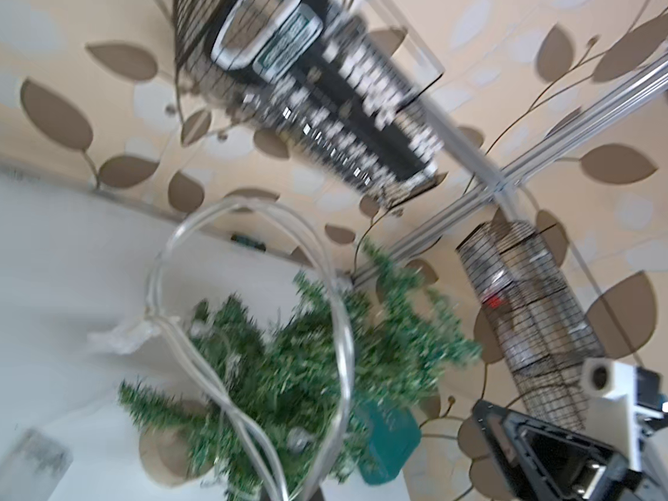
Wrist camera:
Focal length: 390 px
| camera range to the surface at (244, 79) (cm) | 41.2 |
| less depth (the surface at (347, 35) vs the surface at (76, 126)) | surface at (347, 35) |
| distance from camera to the surface at (87, 186) (cm) | 60.5 |
| camera range to the surface at (434, 88) (cm) | 67.0 |
| the surface at (311, 172)–the surface at (87, 186) distance (cm) | 38.4 |
| depth reading for the surface at (584, 354) (cm) | 71.0 |
